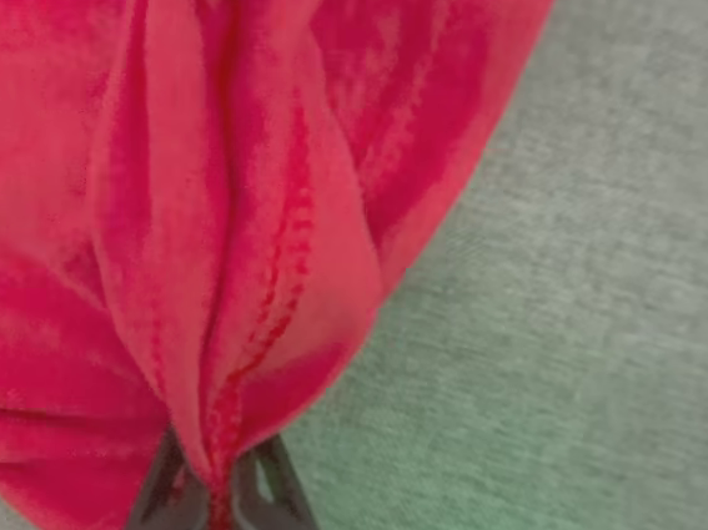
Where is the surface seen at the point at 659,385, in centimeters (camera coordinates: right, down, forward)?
(4.7, 2.0, 11.0)

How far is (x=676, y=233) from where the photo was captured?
0.111 m

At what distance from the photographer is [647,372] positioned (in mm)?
109

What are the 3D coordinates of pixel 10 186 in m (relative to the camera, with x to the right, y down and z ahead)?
(-0.054, -0.013, 0.090)

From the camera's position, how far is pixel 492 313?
0.107m

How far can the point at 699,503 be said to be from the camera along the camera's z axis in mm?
110

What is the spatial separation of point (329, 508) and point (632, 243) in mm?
64

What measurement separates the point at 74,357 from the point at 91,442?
0.047 feet

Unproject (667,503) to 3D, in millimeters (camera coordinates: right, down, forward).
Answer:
(49, 39, 110)

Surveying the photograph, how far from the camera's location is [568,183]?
10.9 centimetres

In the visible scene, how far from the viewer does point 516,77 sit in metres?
0.098

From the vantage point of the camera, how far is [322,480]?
4.05 inches

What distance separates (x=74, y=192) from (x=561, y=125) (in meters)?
0.077

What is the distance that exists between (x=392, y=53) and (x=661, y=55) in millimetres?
44

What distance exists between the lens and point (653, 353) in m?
0.110

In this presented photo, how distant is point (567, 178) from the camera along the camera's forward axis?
10.9 cm

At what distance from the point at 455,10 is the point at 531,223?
35 millimetres

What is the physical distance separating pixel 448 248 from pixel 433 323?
1.2cm
